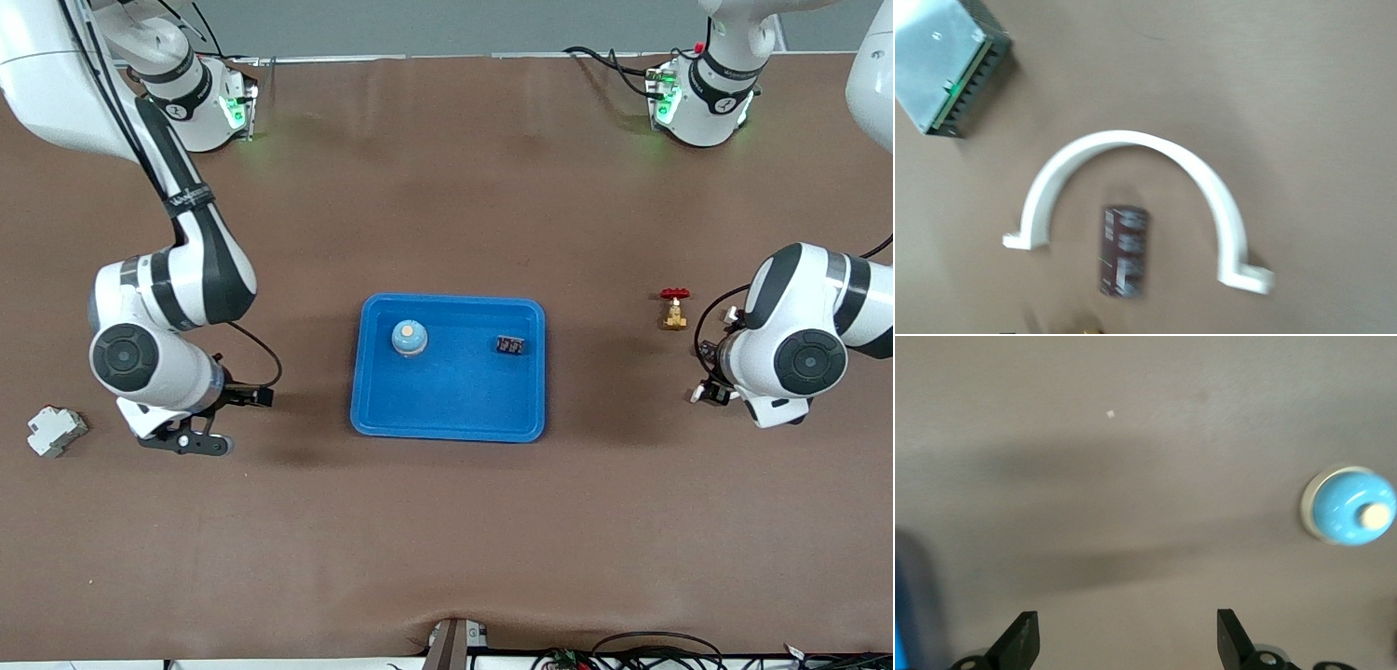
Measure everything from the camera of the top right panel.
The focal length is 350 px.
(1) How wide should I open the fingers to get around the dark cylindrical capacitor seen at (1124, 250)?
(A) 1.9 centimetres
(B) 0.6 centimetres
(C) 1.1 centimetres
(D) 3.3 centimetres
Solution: D
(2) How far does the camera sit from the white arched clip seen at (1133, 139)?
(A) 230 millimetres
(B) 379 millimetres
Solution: A
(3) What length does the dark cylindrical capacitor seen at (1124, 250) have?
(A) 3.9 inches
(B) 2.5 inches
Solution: B
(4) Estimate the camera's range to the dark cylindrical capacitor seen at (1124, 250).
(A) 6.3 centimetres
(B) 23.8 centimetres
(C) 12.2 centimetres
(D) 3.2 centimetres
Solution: B
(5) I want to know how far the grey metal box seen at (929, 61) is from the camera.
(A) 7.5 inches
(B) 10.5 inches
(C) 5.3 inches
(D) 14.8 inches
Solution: B
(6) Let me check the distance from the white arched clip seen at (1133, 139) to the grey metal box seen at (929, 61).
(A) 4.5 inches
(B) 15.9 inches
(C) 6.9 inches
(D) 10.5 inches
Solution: C
